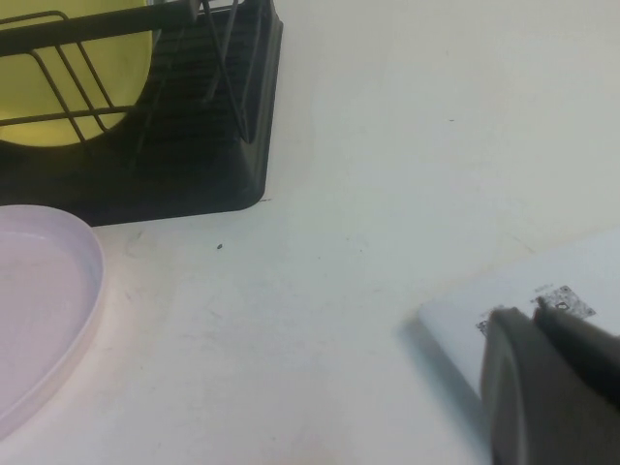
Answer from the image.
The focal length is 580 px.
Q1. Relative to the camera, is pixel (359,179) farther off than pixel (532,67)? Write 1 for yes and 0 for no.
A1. 0

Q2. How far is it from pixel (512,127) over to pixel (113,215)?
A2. 0.276 m.

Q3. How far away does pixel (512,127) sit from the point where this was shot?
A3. 0.405 m.

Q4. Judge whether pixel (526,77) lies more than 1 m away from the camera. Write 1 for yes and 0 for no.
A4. 0

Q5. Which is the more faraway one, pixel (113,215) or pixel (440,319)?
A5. Pixel (113,215).

